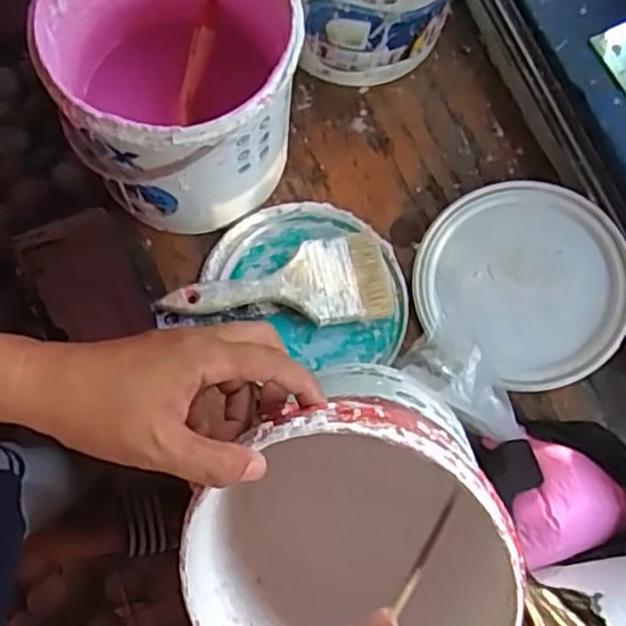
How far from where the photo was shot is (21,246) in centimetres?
124.2

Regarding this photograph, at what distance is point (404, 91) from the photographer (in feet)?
2.204

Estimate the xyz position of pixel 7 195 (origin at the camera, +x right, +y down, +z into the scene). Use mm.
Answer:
(-618, -238, 1384)

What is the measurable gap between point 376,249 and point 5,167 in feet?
3.467

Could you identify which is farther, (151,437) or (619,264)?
(619,264)

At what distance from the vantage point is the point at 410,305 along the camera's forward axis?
62.1cm

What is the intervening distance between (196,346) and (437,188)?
1.219ft

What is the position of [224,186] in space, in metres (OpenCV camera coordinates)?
(-0.069, -0.100, 0.543)

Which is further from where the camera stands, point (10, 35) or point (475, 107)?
point (10, 35)

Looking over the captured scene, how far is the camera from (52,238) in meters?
1.256

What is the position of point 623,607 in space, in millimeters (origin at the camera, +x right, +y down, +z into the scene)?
(216, 205, 504)

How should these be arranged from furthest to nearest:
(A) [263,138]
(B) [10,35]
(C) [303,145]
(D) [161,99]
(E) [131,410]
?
(B) [10,35] > (C) [303,145] > (D) [161,99] > (A) [263,138] > (E) [131,410]

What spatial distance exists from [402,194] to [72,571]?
0.940 metres

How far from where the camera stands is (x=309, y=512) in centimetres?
54.7

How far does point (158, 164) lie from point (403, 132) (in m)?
0.273

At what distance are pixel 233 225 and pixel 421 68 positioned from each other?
24.5 cm

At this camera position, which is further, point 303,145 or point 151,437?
point 303,145

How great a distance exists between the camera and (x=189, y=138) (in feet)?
1.461

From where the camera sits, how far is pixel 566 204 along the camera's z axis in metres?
0.613

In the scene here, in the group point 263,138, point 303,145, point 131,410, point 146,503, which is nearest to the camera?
point 131,410

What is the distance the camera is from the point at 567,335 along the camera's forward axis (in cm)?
59.9

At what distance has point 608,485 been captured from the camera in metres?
0.544

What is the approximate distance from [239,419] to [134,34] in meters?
0.364
